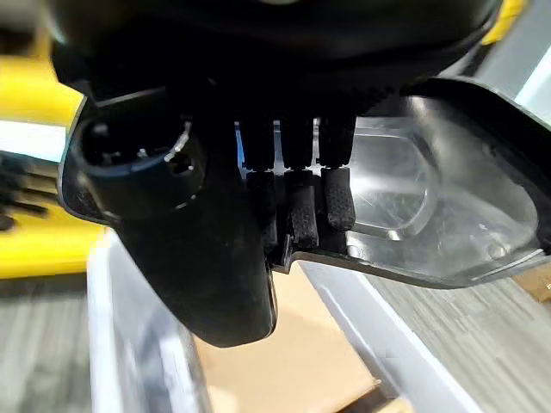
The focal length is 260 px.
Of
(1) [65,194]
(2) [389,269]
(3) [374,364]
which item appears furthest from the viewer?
(3) [374,364]

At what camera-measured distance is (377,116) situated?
0.189 meters

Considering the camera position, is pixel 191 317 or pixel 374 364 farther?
pixel 374 364

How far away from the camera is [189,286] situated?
2.86 inches

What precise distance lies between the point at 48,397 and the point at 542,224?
923mm

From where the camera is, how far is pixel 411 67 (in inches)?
2.05

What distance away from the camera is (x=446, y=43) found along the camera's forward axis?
0.047 metres

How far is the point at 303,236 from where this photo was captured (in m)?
0.098

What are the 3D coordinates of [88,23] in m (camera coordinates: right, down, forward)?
(-0.030, -0.031, 0.042)

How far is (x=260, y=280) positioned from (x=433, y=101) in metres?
0.192

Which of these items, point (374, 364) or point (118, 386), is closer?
point (118, 386)

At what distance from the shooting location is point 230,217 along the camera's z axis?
0.212 ft

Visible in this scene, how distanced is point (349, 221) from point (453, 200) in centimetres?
8.9

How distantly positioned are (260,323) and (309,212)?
4.4 centimetres

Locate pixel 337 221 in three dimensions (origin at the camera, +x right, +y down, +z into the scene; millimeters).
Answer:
(25, 3, 100)

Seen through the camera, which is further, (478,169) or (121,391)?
(121,391)

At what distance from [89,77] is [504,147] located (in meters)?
0.216

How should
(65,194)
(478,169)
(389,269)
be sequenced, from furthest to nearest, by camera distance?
(478,169), (65,194), (389,269)

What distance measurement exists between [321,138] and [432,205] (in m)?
0.087

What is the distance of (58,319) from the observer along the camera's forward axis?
0.726 m

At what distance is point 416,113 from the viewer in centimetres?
18.8

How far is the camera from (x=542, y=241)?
127 millimetres

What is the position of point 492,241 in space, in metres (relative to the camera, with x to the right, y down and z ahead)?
(0.111, 0.014, 0.131)
